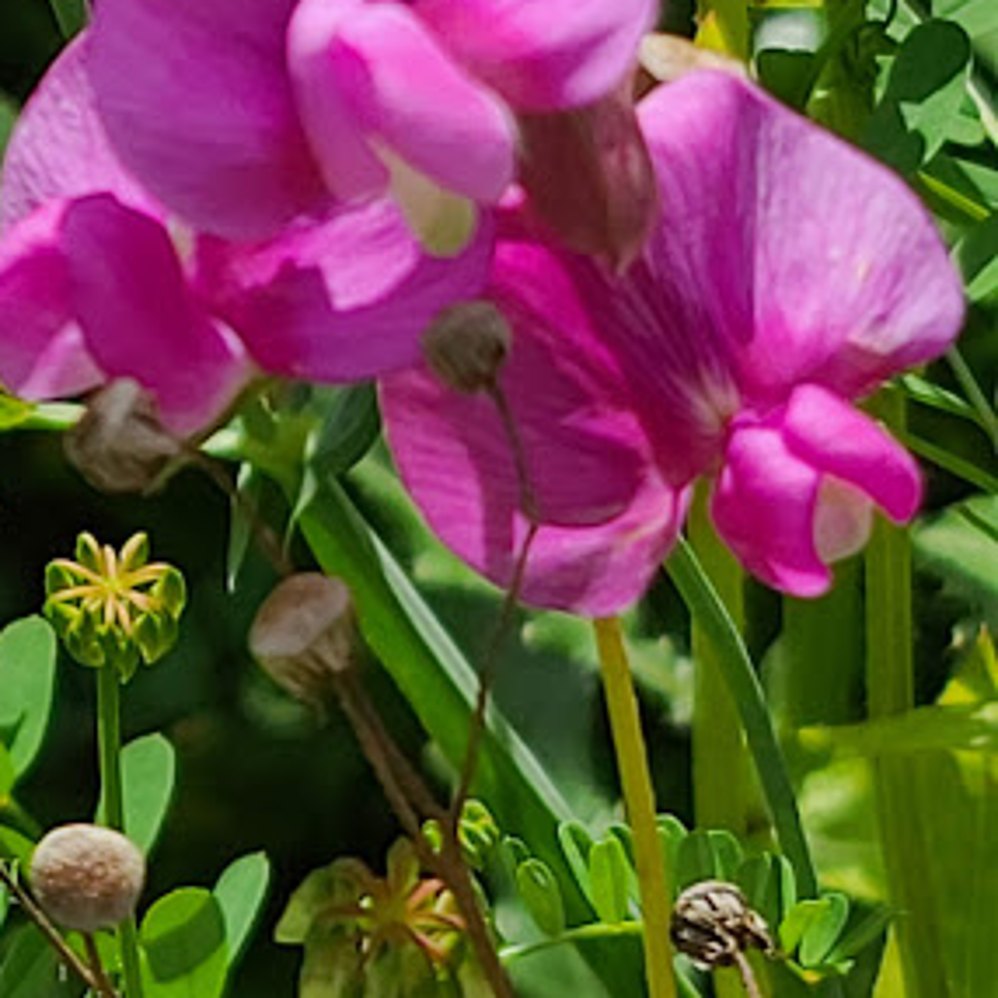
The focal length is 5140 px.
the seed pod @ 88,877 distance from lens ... 265 millimeters
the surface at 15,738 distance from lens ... 351 millimeters
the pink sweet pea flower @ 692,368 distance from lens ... 250 millimeters
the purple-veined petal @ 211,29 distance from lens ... 230 millimeters
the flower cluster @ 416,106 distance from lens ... 224 millimeters
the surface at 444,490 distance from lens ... 249 millimeters
